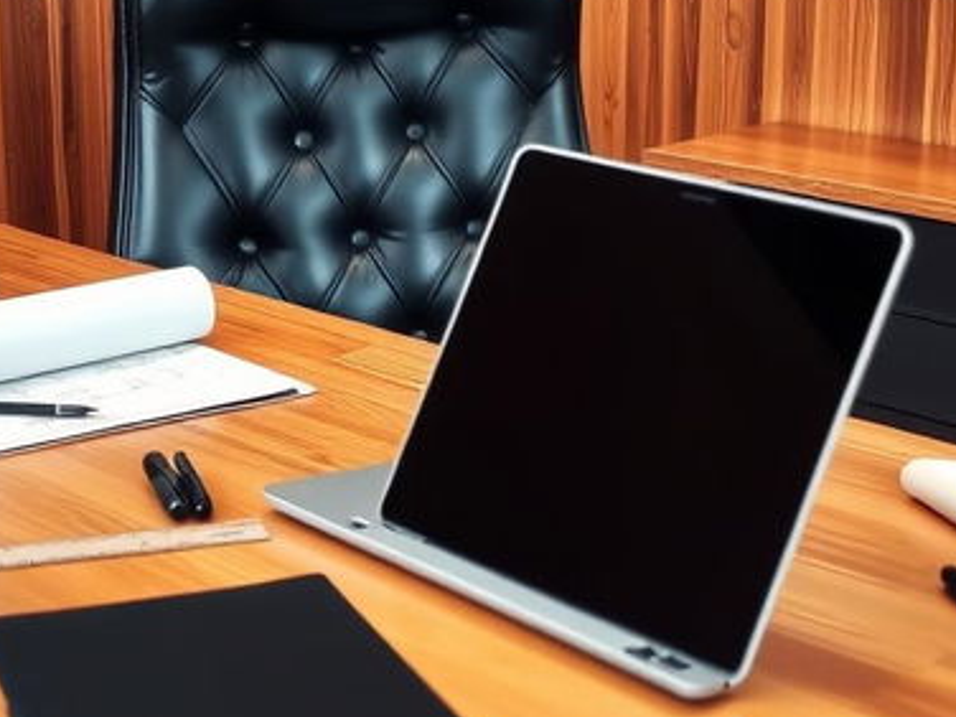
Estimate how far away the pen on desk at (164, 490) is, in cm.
129.2
